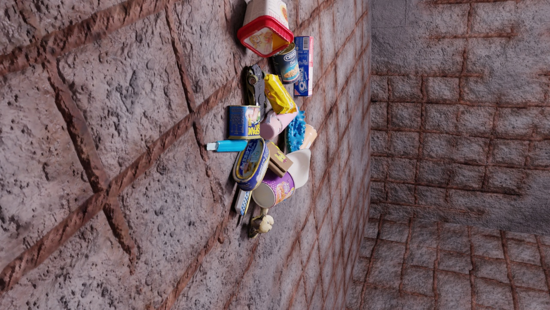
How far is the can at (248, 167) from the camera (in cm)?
103.7
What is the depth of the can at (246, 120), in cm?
99.9
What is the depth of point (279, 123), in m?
1.158
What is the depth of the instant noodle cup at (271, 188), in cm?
115.4
